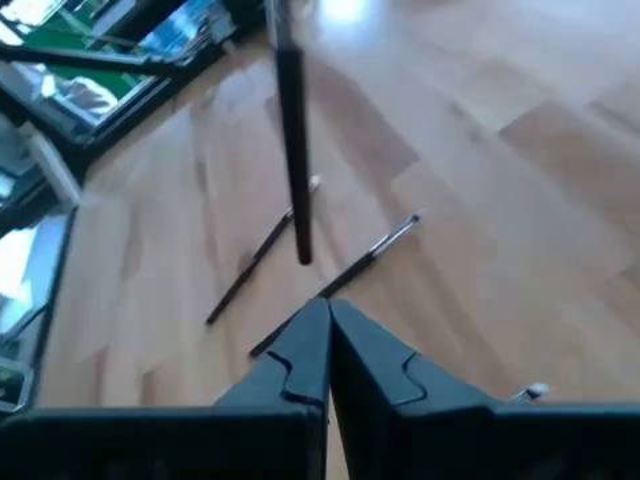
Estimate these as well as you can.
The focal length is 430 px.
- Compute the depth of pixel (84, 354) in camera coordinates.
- 0.383 m
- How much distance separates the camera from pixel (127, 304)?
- 0.393 m
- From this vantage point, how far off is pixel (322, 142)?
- 0.378 m
